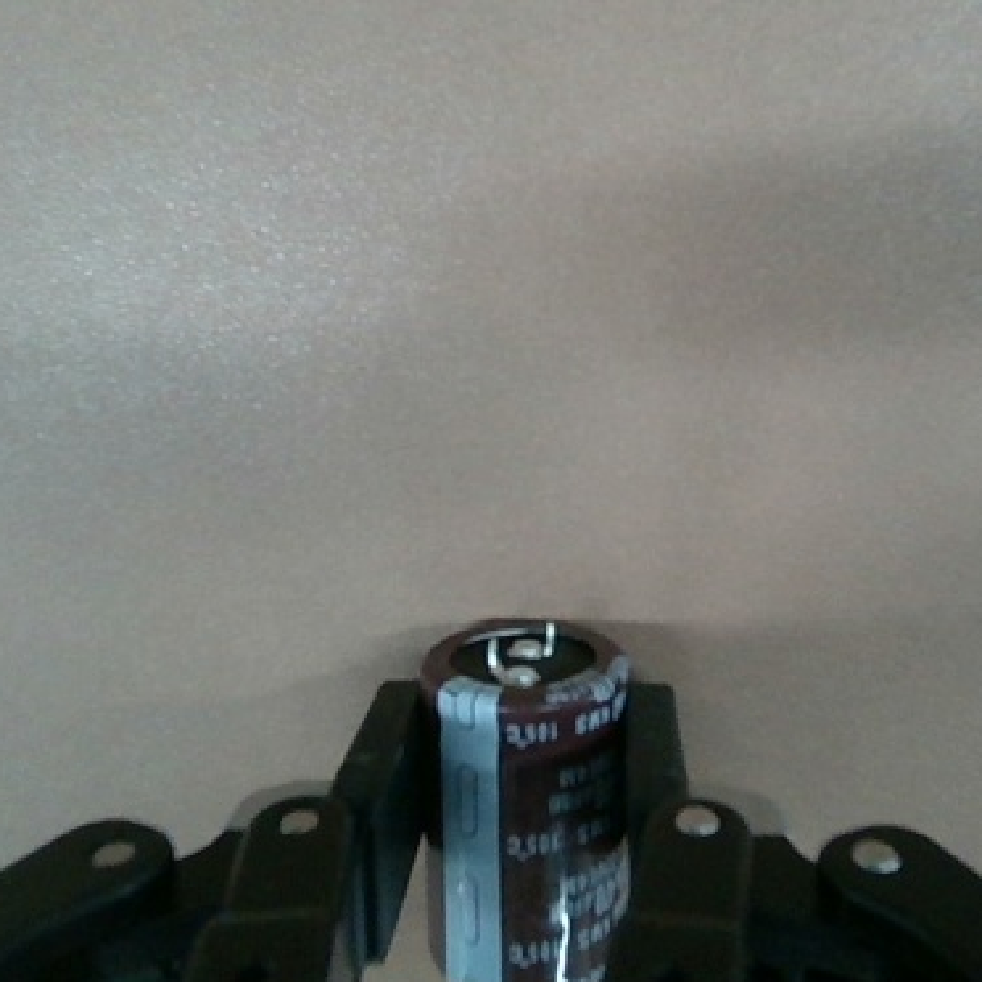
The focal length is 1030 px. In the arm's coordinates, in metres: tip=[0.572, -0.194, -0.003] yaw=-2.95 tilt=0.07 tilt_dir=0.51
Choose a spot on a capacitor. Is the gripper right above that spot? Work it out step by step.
Capacitor: pixel (529, 875)
Where the gripper would land: (522, 778)
Error right in the image ≈ 0.004 m
Error up in the image ≈ -0.001 m
Image right, in the arm's axes = (cos(yaw), sin(yaw)) = (cos(-2.95), sin(-2.95)) = (-0.982, -0.190)
Image up, in the arm's axes = (-sin(yaw), cos(yaw)) = (0.190, -0.982)
Move = error right · image right + error up · image up = 0.004 · (-0.982, -0.190) + (-0.001) · (0.190, -0.982) = (-0.004, 0.000) m
Goal = tip + move = (0.572, -0.194) + (-0.004, 0.000) = (0.568, -0.194) m
Distance to move = √((-0.004)² + 0.000²) = 0.004 m
Lined up (within 0.02 m)? 0.004 < 0.02, so yes
